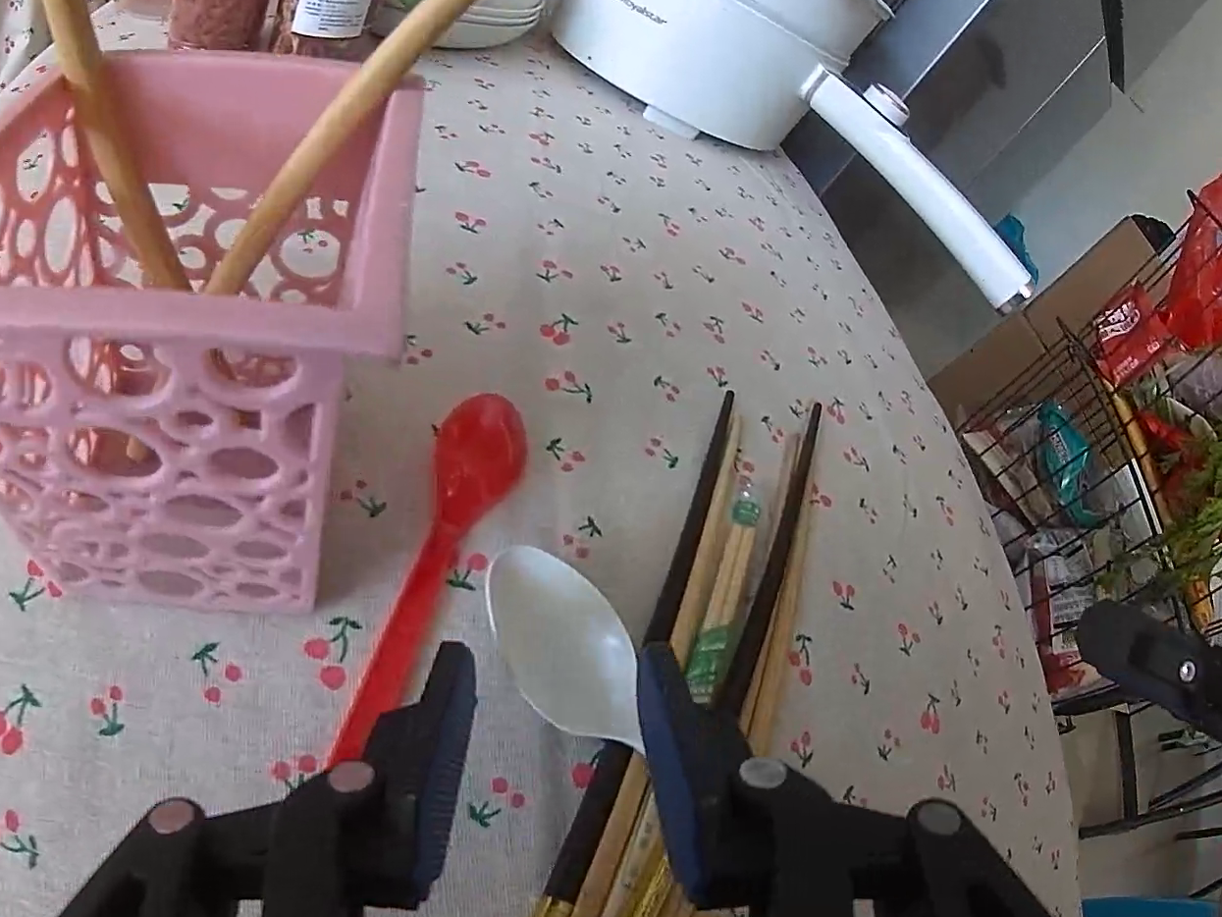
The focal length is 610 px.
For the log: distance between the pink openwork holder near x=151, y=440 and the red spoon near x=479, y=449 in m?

Approximately 0.110 m

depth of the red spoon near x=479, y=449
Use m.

Approximately 0.172 m

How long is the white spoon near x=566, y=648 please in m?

Approximately 0.056 m

